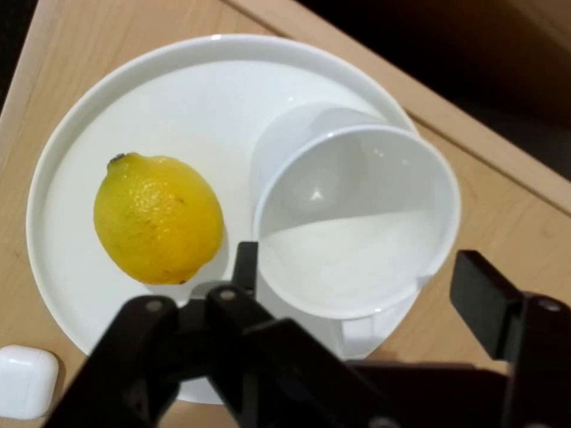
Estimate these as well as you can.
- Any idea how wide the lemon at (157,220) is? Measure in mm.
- 67 mm
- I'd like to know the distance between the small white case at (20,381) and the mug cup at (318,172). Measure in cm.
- 25.6 cm
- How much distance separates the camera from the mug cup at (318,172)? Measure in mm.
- 260 mm
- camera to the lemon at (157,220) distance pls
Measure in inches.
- 8.5 in
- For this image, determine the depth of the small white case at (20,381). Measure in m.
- 0.309 m
